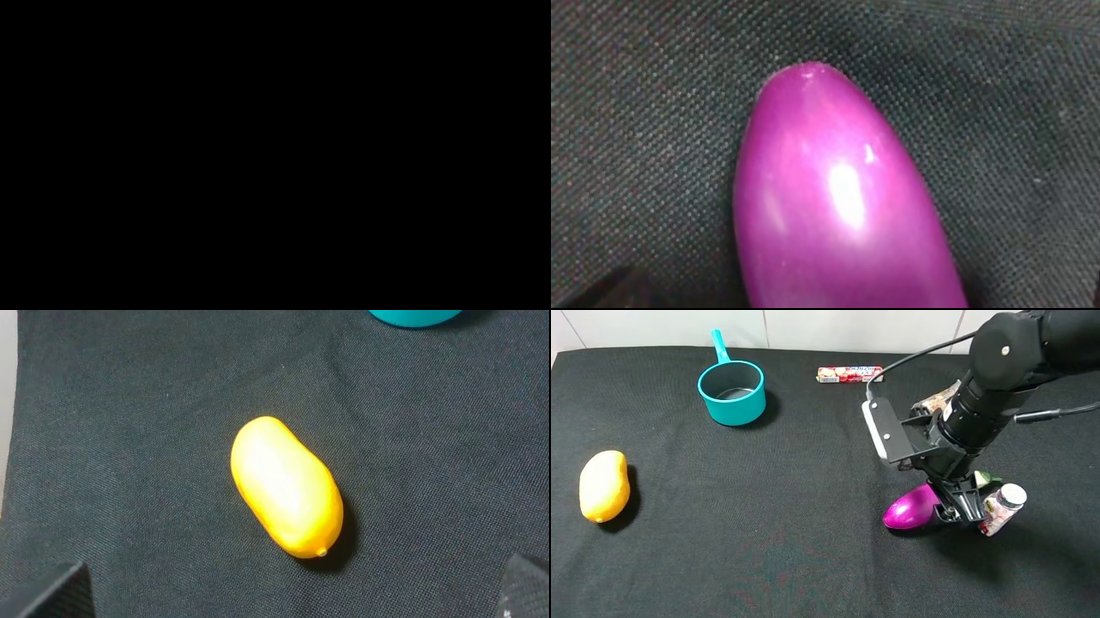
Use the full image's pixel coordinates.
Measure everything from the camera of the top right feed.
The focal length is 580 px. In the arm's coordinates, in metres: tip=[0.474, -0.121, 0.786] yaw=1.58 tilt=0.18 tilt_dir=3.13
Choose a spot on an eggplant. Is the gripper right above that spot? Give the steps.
Eggplant: pixel (847, 249)
Spot straight below the gripper: (869, 296)
Gap right in the picture ≈ -0.004 m
Gap up in the picture ≈ 0.010 m
Picture right, in the arm's axes = (cos(yaw), sin(yaw)) = (cos(1.58), sin(1.58)) = (-0.009, 1.000)
Picture up, in the arm's axes = (-sin(yaw), cos(yaw)) = (-1.000, -0.009)
Move = gap right × picture right + gap up × picture up = -0.004 × (-0.009, 1.000) + 0.010 × (-1.000, -0.009) = (-0.010, -0.004) m
Goal = tip + move = (0.474, -0.121) + (-0.010, -0.004) = (0.464, -0.125) m
Length of the move = √((-0.010)² + (-0.004)²) = 0.011 m
Lined up (within 0.02 m)? 0.011 < 0.02, so yes
